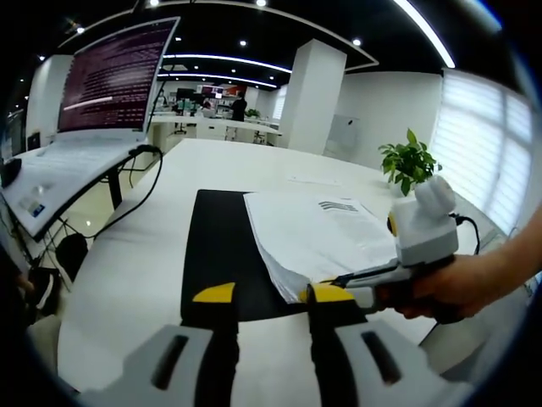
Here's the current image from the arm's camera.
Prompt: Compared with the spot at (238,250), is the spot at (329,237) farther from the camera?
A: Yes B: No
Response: A

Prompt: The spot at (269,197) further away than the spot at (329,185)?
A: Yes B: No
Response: B

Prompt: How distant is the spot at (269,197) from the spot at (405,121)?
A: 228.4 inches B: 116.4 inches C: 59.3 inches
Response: B

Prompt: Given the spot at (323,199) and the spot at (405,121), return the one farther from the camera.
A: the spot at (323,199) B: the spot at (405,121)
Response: B

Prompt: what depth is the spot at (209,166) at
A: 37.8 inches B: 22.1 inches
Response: B

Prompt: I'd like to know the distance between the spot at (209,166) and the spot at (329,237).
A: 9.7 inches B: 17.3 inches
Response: B

